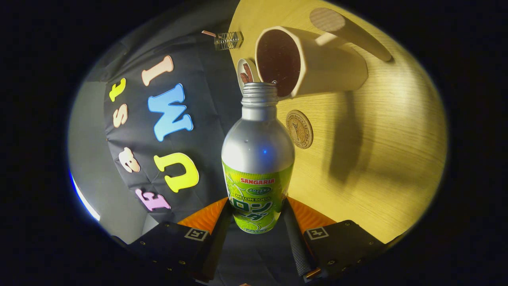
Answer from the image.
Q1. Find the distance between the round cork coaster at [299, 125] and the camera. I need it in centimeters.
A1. 27.2

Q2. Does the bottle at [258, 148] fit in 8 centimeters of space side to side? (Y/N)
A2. Y

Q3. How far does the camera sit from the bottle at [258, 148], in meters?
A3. 0.085

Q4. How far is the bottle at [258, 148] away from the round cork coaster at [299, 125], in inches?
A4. 8.5

